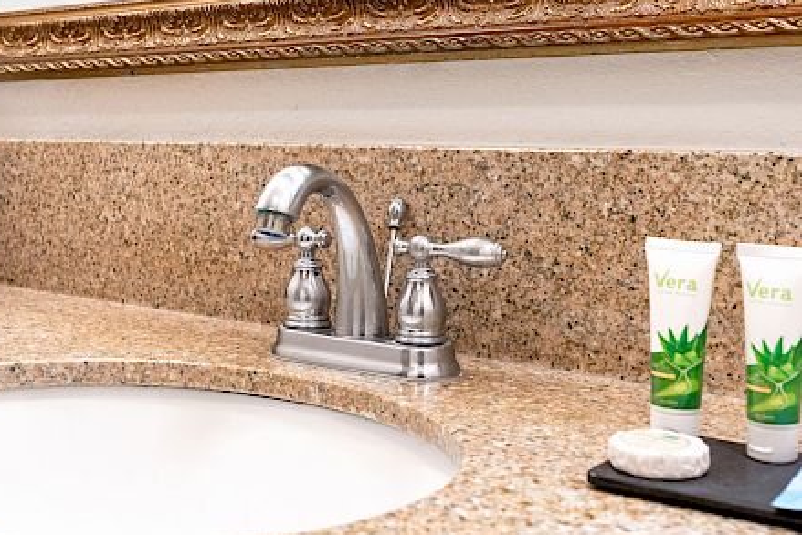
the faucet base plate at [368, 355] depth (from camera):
1.36 m
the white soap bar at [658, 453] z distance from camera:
1.08 m
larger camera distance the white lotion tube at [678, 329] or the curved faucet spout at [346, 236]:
The curved faucet spout
